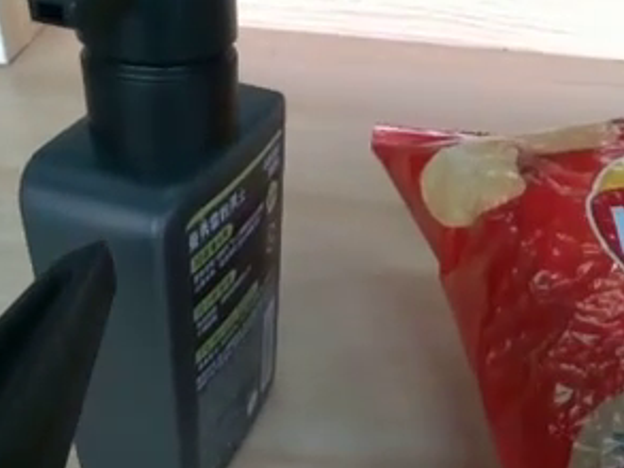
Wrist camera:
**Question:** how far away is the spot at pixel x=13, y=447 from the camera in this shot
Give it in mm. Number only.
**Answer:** 80

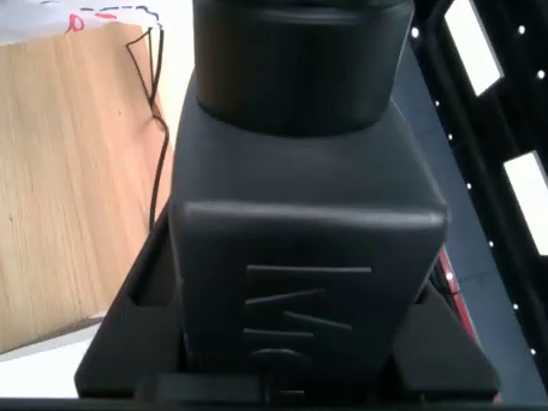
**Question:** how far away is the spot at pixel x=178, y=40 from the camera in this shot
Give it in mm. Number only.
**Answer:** 541

